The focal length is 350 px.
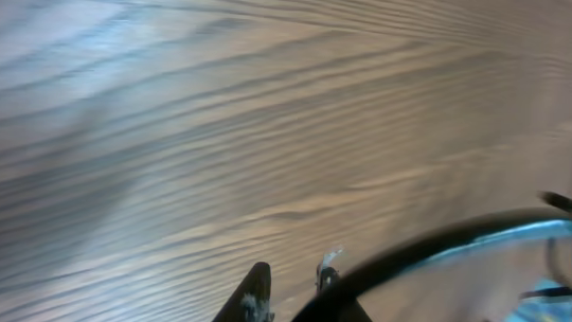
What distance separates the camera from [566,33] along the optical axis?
0.55 m

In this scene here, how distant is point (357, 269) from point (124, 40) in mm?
248

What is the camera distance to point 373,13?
25.6cm

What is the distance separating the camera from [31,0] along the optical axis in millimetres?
138

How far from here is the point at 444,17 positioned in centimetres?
31.6

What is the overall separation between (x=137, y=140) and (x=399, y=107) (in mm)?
222

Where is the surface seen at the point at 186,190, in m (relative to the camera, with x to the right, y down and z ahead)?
(-0.056, 0.016, 0.197)

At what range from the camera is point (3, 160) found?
0.14 metres

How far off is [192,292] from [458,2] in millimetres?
343

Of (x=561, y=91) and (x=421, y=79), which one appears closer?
(x=421, y=79)

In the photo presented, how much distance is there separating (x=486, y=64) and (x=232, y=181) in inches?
13.61

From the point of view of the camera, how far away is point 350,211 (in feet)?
0.96

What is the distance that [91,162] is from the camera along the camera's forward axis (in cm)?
16.4

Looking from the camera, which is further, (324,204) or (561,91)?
(561,91)

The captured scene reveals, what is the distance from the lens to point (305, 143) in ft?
0.80

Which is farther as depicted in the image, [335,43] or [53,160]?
[335,43]

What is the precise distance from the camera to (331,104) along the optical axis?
251mm

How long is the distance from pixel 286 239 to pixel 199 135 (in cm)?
10.7

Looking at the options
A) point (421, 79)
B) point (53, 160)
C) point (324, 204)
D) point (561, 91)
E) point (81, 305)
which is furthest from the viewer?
point (561, 91)

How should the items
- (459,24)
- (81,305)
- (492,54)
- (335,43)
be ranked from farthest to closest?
(492,54) > (459,24) > (335,43) > (81,305)

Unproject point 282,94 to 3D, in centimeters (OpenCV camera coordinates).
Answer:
(-0.2, -4.3, 22.2)

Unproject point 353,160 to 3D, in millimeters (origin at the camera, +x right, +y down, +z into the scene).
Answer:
(55, 0, 281)

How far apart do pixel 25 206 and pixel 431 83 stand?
32.3cm
